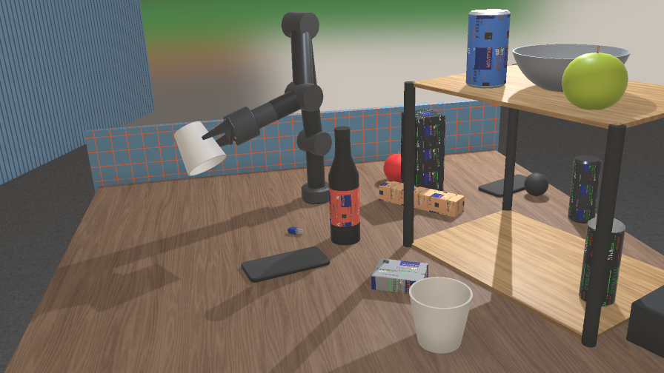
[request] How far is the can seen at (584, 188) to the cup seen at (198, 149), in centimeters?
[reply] 77.2cm
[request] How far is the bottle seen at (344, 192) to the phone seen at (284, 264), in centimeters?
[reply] 17.9cm
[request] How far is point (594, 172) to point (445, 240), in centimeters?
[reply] 33.2cm
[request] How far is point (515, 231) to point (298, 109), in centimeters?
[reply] 50.2cm
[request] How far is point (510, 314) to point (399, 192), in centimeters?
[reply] 48.6cm
